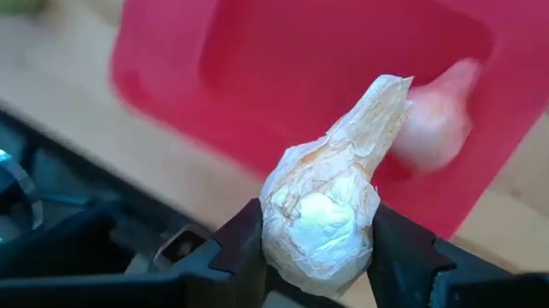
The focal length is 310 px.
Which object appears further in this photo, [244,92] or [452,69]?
[244,92]

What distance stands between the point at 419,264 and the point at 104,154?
0.863ft

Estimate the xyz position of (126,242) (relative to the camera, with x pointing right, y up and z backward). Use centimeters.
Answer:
(-10.7, -6.5, -22.9)

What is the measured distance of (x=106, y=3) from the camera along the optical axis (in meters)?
0.225

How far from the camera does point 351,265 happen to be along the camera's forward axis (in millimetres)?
84

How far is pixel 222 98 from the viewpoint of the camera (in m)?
0.217

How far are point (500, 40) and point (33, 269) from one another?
0.298 meters

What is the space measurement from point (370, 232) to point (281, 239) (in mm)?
26

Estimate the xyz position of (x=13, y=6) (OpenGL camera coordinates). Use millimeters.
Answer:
(-177, 100, -221)

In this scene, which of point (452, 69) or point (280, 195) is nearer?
point (280, 195)

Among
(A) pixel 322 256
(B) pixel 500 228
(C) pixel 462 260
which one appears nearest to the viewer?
(C) pixel 462 260

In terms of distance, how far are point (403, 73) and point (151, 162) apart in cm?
19.4

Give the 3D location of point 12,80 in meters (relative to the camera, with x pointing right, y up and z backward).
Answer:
(-0.218, 0.061, -0.270)

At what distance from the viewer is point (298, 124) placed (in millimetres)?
206

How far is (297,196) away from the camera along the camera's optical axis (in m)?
0.089

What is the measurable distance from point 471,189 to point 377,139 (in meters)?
0.122

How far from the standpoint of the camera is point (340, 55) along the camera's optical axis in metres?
0.187

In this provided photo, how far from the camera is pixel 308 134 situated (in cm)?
20.5

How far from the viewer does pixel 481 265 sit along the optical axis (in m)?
0.060

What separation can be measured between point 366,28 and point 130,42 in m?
0.163

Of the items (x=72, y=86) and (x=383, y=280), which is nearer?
(x=383, y=280)

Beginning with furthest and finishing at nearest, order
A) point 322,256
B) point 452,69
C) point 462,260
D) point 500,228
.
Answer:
point 500,228 → point 452,69 → point 322,256 → point 462,260

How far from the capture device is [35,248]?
196 mm
